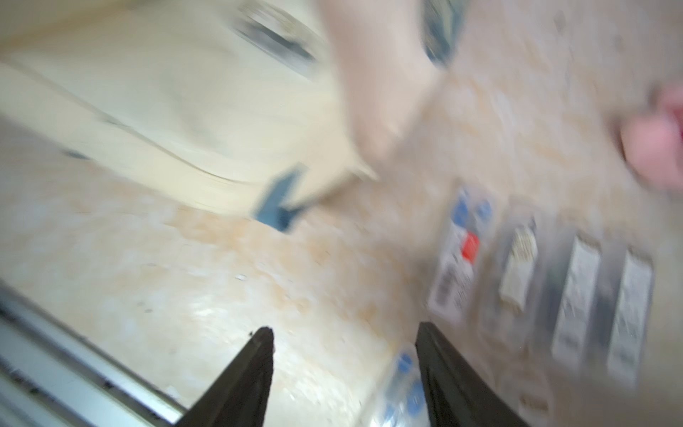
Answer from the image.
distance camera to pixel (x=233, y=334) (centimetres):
22.1
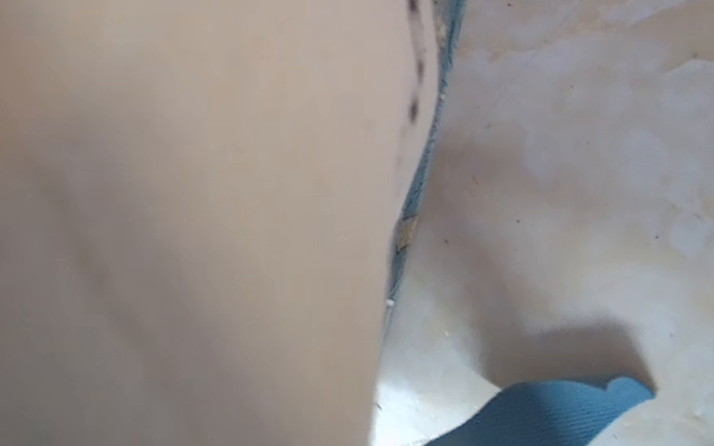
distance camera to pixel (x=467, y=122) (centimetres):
29.5
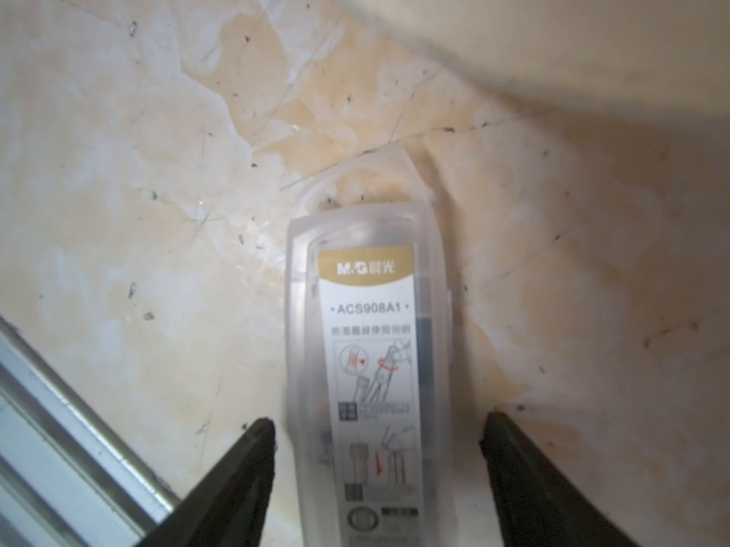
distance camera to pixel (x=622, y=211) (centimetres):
8.2
